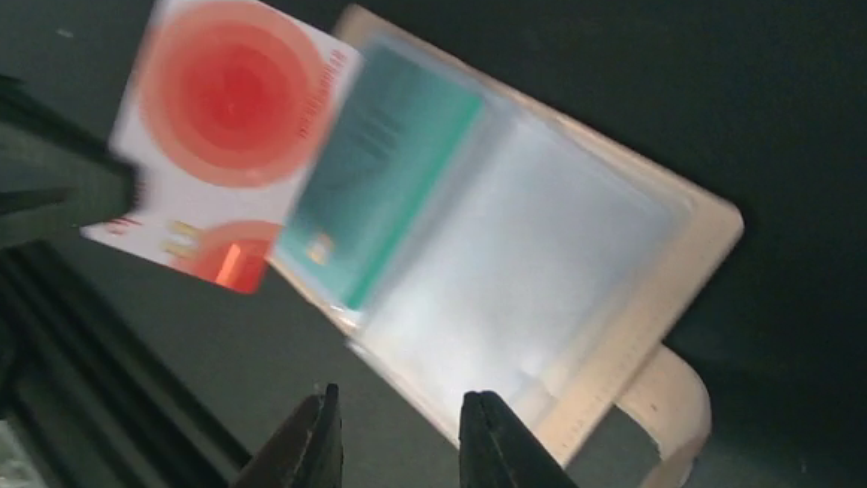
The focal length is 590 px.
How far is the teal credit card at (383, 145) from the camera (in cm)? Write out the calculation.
Actual size ~ 9.3 cm
Opposite edges: (303, 277), (436, 59)
Size in the image = sqrt((436 - 303)**2 + (277 - 59)**2) = 255 px
Depth = focal length * actual size / size in the image = 590 * 9.3 / 255 = 21.5 cm
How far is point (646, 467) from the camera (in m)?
0.158
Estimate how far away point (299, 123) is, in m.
0.168
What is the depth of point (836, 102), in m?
0.148
